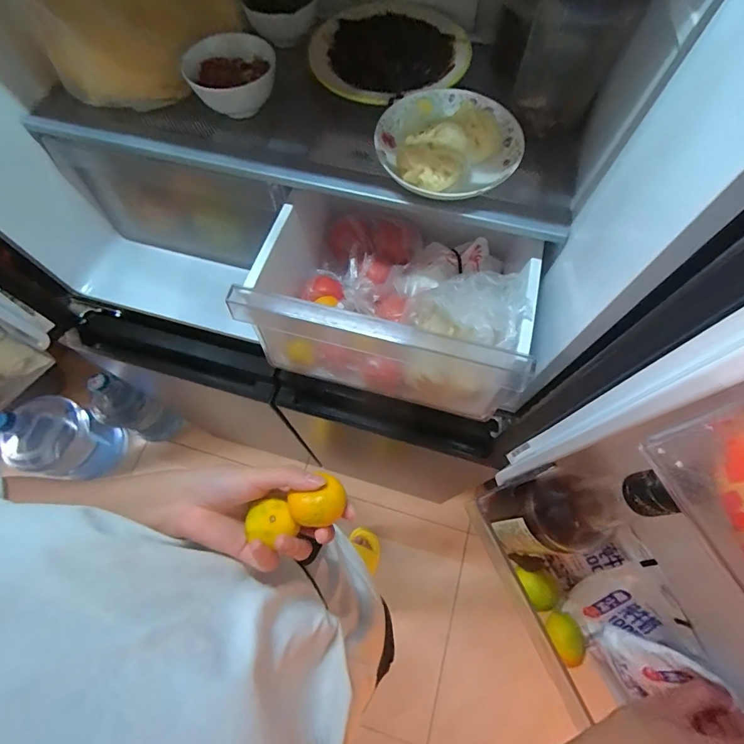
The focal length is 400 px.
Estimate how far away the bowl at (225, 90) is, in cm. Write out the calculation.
Edges: (180, 71), (275, 71)
Physical size ≈ 12.1 cm
Size in pixels = 275 − 180 = 95 px
Distance from the camera = focal length × physical size / size in pixels = 400 × 12.1 / 95 = 50.9 cm
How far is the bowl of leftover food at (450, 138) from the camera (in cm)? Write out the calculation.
Edges: (373, 143), (525, 143)
Physical size ≈ 17.5 cm
Size in pixels = 525 − 373 = 152 px
Distance from the camera = focal length × physical size / size in pixels = 400 × 17.5 / 152 = 46.1 cm
